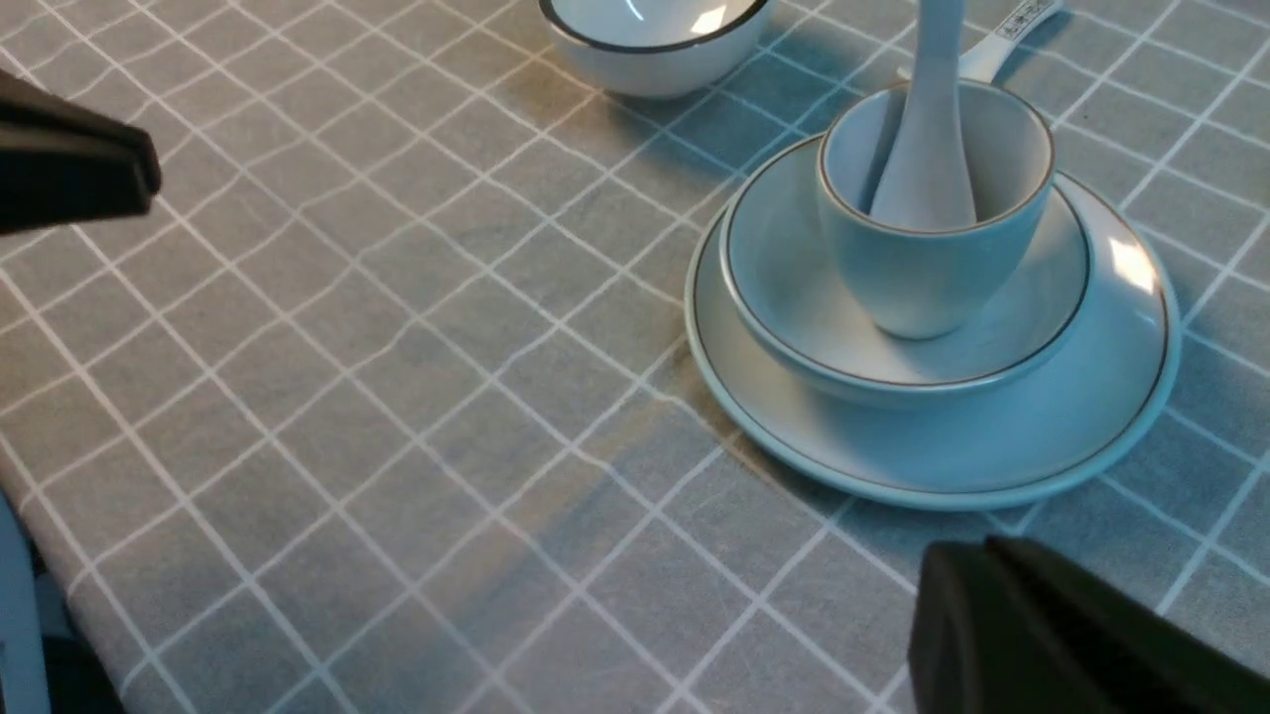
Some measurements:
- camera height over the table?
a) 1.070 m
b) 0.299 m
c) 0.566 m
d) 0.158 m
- b)
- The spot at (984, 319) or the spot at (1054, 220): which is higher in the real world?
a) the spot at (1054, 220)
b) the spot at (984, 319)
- a)
